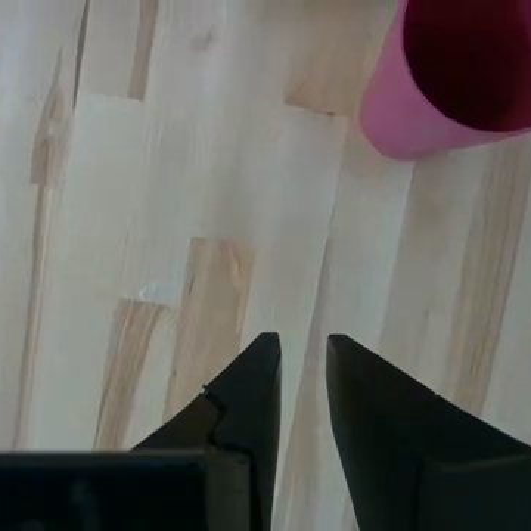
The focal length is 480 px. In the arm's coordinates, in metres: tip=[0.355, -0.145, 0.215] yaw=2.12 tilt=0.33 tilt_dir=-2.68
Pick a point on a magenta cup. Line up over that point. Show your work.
Magenta cup: at (497, 71)
Going straight down, the gripper lands at: (268, 292)
Offset right in the picture ~ 0.111 m
Offset up in the picture ~ 0.114 m
Picture right, in the arm's axes = (cos(yaw), sin(yaw)) = (cos(2.12), sin(2.12)) = (-0.522, 0.853)
Picture up, in the arm's axes = (-sin(yaw), cos(yaw)) = (-0.853, -0.522)
Move = offset right * picture right + offset up * picture up = 0.111 * (-0.522, 0.853) + 0.114 * (-0.853, -0.522) = (-0.155, 0.035) m
New position = tip + move = (0.355, -0.145) + (-0.155, 0.035) = (0.200, -0.110) m
Distance to move = sqrt((-0.155)**2 + 0.035**2) = 0.159 m
Lined up to begin with (within 0.02 m)? 0.159 >= 0.02, so no
